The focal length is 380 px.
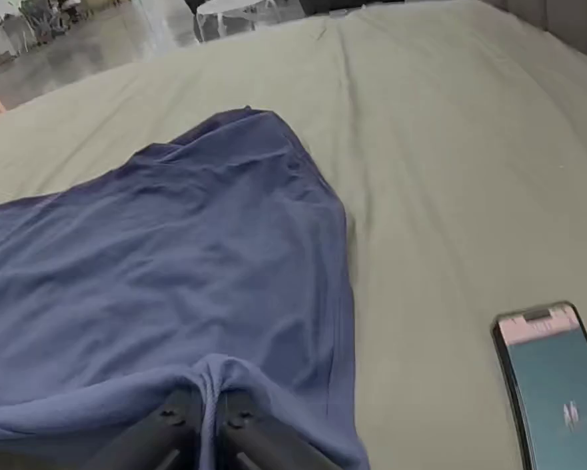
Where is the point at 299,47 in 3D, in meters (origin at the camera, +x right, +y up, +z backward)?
(0.028, 0.403, -0.761)

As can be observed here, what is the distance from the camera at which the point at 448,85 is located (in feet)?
1.74

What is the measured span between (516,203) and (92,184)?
50.5 centimetres

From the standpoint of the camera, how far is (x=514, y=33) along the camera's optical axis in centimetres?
67.5

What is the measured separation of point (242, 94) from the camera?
1.999ft

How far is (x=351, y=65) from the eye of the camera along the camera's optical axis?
0.64m

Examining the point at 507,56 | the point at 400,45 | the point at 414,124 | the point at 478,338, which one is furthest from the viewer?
the point at 400,45

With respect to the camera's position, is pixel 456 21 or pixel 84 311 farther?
pixel 456 21

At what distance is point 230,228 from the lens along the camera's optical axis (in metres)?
0.36

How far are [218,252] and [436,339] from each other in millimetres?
198

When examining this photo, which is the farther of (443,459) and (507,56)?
(507,56)

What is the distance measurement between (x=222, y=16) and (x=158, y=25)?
3.05 metres

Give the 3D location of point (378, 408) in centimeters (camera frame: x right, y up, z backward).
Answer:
(6.1, -11.4, -23.7)

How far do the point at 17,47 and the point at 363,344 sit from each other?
7778 mm

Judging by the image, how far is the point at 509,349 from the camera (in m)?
0.24

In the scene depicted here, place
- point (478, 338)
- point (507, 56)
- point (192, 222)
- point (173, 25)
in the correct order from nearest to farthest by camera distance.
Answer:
1. point (478, 338)
2. point (192, 222)
3. point (507, 56)
4. point (173, 25)

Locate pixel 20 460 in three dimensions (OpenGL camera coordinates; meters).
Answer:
(-0.199, -0.179, -0.204)

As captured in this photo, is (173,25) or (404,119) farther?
(173,25)

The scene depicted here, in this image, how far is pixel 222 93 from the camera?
626 millimetres

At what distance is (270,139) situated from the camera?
43.3 centimetres

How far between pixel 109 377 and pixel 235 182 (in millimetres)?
239

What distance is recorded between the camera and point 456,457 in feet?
0.68

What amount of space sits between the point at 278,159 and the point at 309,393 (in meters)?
0.26
